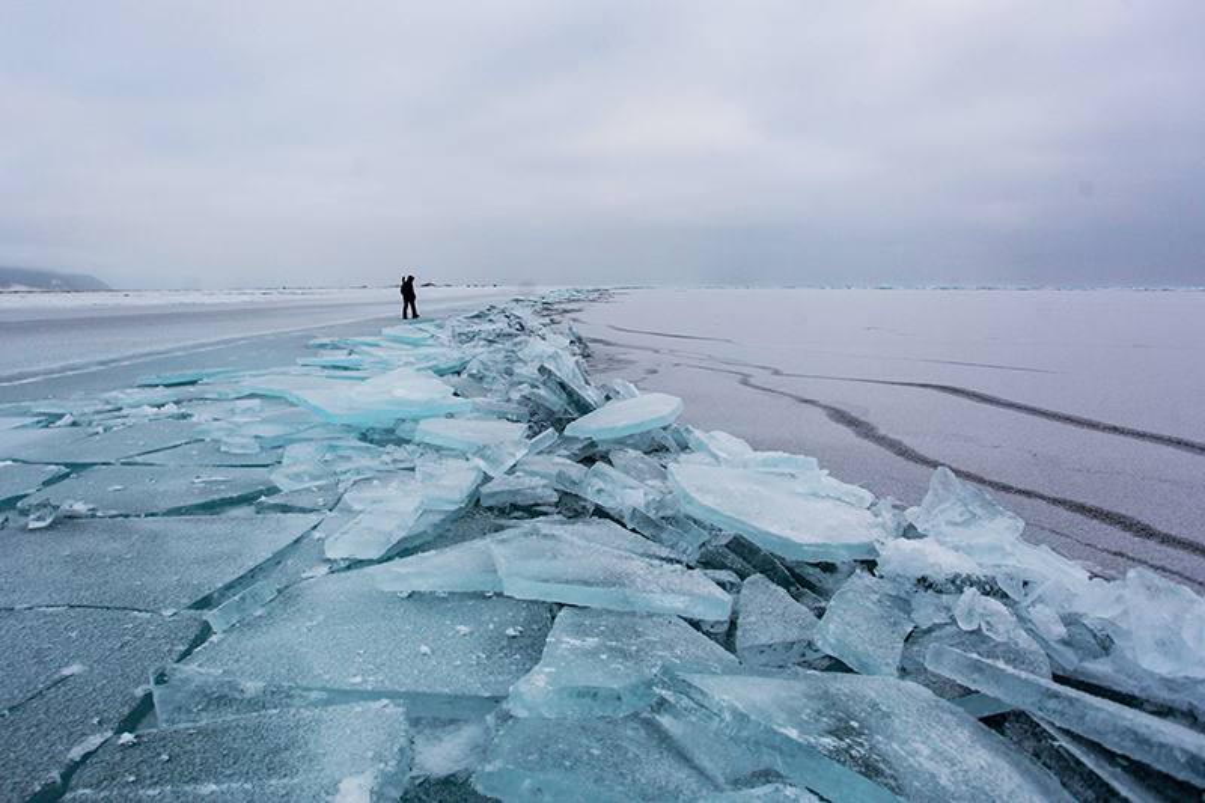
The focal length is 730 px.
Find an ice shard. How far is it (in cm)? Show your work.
Pixel: (386, 644)
Opposite edges: (199, 650), (539, 647)
Size in pixels = √((539 - 199)² + (650 - 647)²) = 340 px
Real size ≈ 105.0 cm
Distance from the camera = focal length · real size / size in pixels = 730 · 105.0 / 340 = 225.4 cm
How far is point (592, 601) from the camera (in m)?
2.337
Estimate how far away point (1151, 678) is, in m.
2.150
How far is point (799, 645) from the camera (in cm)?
223.9
